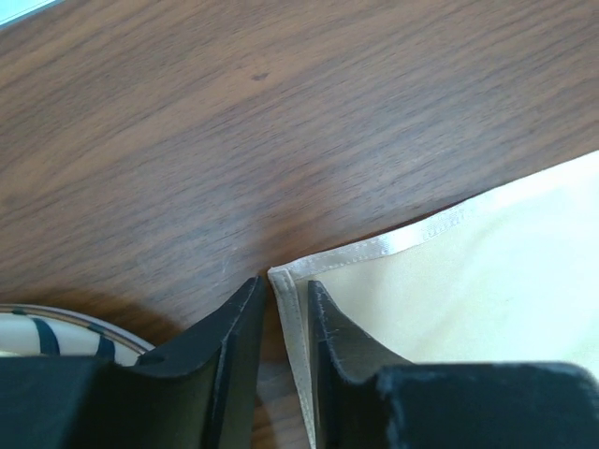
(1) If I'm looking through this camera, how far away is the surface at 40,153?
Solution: Roughly 149 millimeters.
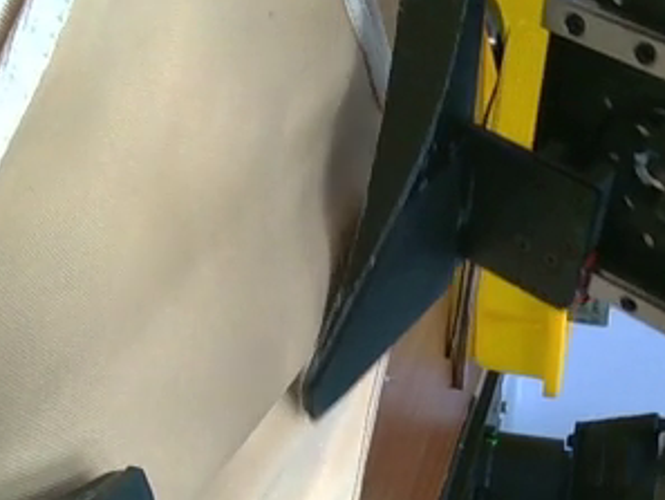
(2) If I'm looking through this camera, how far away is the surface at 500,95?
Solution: Roughly 481 millimeters.
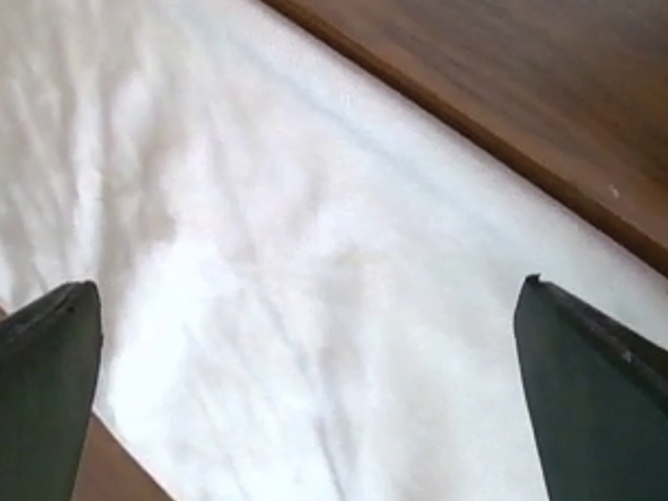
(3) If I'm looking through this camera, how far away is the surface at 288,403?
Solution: Roughly 281 millimeters.
